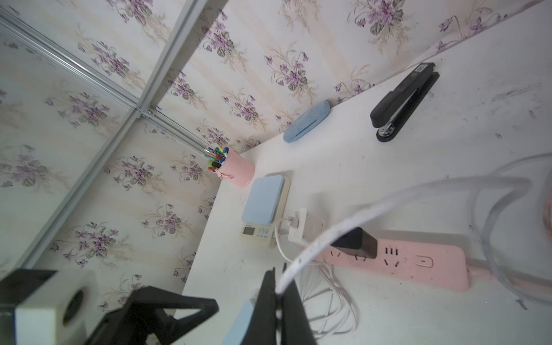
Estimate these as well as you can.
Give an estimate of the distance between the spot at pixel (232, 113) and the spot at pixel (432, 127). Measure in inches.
22.8 in
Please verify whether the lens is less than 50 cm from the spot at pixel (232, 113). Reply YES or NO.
NO
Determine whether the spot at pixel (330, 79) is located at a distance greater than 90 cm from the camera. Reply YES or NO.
NO
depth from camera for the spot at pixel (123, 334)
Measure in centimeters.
17.1 cm
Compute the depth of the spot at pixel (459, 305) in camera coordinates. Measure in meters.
0.220 m
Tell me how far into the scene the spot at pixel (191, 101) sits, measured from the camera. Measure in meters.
0.696 m
